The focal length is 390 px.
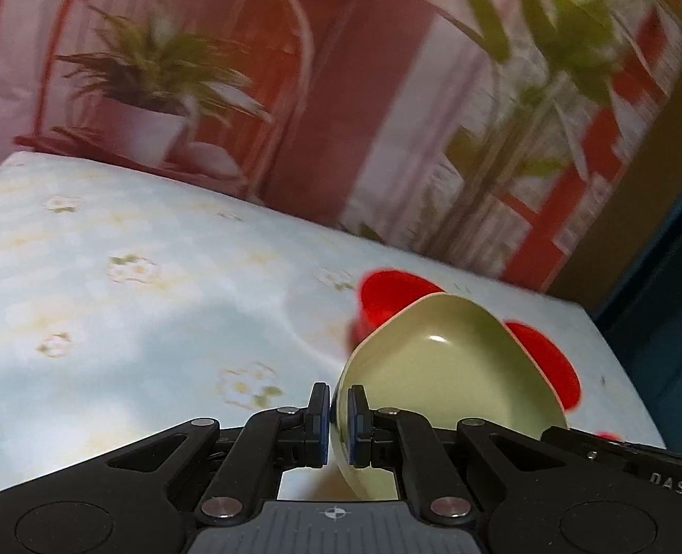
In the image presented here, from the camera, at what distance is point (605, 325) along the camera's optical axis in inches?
26.40

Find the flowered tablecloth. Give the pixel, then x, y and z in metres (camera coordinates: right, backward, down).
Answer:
[84, 313], at (-0.185, -0.237, 0.024)

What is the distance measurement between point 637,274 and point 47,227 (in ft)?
3.098

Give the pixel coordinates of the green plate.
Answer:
(451, 364)

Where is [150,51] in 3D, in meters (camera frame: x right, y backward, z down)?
(-0.237, -0.387, -0.288)

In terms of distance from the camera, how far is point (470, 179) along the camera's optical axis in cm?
50.4

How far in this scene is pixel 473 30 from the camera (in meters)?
0.382

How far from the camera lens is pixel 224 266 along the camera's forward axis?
33.7 centimetres

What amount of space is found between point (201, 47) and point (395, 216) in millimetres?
347

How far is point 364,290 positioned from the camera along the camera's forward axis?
0.301 metres

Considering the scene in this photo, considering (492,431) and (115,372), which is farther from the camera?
(115,372)

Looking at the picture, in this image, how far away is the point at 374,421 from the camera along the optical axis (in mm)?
106

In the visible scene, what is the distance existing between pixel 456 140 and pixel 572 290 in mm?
375

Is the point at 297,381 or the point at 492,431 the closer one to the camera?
the point at 492,431

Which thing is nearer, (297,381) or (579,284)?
(297,381)

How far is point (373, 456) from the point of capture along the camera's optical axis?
9.8 cm

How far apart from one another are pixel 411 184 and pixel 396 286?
0.229 metres

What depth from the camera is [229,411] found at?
23.0 centimetres

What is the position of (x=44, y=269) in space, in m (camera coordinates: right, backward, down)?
(-0.239, -0.248, -0.010)
